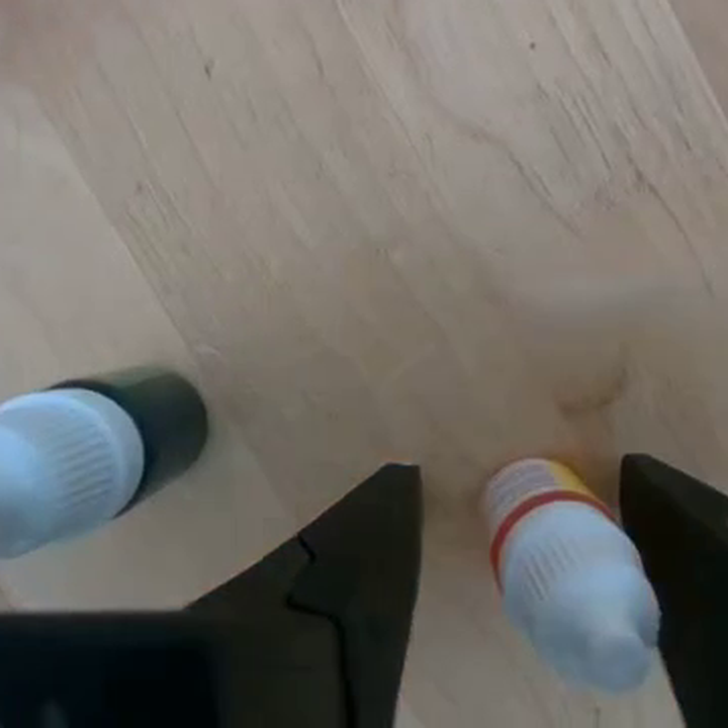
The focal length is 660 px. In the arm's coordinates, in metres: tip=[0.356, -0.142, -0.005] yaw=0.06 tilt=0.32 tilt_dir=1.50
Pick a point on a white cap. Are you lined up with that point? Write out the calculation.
White cap: pixel (43, 464)
Where the gripper would land: (522, 478)
Error right in the picture ≈ -0.058 m
Error up in the picture ≈ 0.009 m
Picture right, in the arm's axes = (cos(yaw), sin(yaw)) = (cos(0.06), sin(0.06)) = (0.998, 0.060)
Picture up, in the arm's axes = (-sin(yaw), cos(yaw)) = (-0.060, 0.998)
Move = error right × picture right + error up × picture up = -0.058 × (0.998, 0.060) + 0.009 × (-0.060, 0.998) = (-0.058, 0.006) m
Goal = tip + move = (0.356, -0.142) + (-0.058, 0.006) = (0.298, -0.136) m
Length of the move = √((-0.058)² + 0.006²) = 0.058 m
Lined up (within 0.02 m)? 0.058 ≥ 0.02, so no
